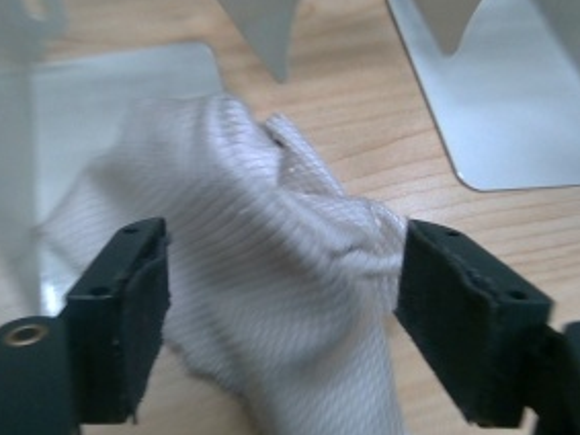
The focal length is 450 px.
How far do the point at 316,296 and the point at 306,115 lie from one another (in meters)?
0.10

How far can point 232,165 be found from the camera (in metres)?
0.15

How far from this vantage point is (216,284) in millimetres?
148

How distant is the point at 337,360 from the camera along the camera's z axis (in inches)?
5.52

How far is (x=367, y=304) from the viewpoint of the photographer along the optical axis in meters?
0.14

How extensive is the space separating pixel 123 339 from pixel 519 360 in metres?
0.06

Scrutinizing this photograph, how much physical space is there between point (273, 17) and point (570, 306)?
0.18 m

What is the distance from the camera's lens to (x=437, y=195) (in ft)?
0.63

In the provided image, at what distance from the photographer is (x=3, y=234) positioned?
0.489 feet

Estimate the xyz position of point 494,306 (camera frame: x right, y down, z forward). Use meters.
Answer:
(0.031, 0.014, 0.071)

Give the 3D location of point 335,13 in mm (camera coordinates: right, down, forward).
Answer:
(23, -108, 240)

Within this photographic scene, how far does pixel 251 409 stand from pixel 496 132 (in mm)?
164

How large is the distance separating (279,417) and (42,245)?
0.10m

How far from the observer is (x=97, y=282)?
0.07m

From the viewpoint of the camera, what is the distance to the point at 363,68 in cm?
22.3

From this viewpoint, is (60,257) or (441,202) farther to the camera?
(441,202)

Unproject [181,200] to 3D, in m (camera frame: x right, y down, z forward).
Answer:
(-0.039, -0.006, 0.155)

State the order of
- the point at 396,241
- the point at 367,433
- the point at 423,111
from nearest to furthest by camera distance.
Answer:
the point at 367,433 < the point at 396,241 < the point at 423,111

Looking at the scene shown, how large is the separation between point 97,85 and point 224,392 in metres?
0.14

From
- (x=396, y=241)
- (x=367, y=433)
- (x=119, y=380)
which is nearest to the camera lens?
(x=119, y=380)

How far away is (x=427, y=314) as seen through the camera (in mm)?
91

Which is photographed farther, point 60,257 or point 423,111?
point 423,111

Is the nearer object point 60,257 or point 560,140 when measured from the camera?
point 60,257
